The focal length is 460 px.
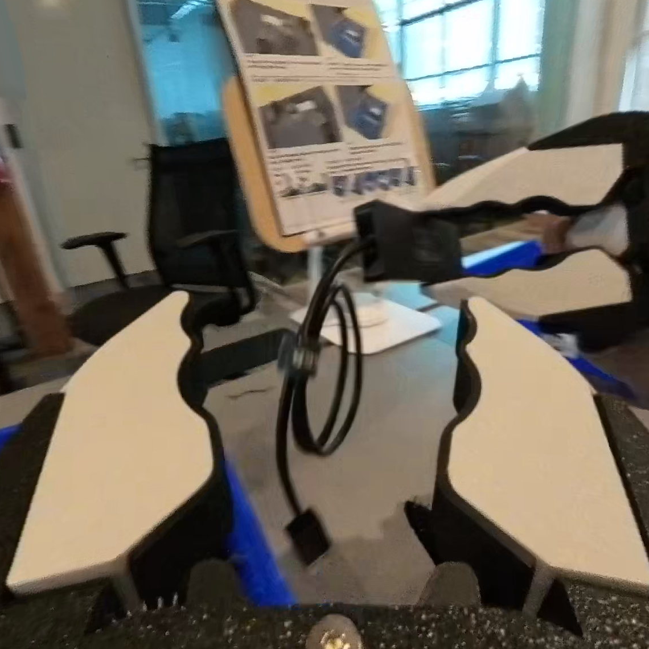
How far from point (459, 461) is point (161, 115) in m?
4.206

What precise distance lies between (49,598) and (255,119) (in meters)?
0.611

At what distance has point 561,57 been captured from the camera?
394.2 centimetres

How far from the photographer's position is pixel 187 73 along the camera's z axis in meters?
3.749

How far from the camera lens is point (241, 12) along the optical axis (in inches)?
23.32

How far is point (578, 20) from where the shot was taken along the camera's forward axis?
372.4 cm

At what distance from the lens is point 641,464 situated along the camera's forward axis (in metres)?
0.072

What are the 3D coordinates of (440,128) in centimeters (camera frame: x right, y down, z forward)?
(109.8, -182.7, 430.6)

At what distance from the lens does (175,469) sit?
7.3 centimetres

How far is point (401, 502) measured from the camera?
0.388m

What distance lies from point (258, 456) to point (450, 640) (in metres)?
0.433

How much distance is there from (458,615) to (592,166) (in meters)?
0.212

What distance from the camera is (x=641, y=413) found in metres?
0.465

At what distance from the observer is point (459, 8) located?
16.080 feet

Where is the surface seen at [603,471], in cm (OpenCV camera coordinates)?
(4.4, 2.3, 7.1)

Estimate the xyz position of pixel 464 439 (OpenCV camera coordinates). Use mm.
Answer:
(24, 20, 77)
